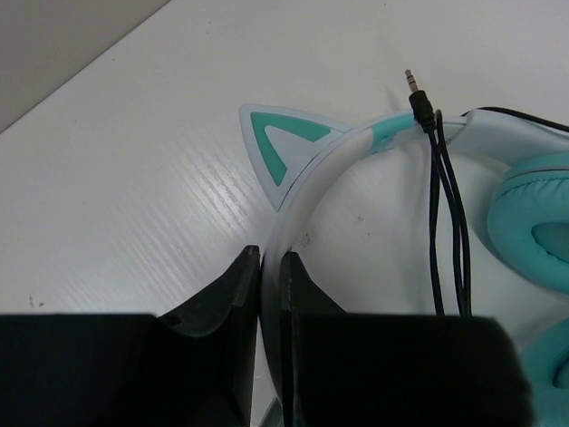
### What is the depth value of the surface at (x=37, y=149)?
about 19.8 cm

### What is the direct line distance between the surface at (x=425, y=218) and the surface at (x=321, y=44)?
about 11.7 cm

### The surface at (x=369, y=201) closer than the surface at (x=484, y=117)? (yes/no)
no

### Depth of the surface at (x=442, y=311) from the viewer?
about 20.1 cm

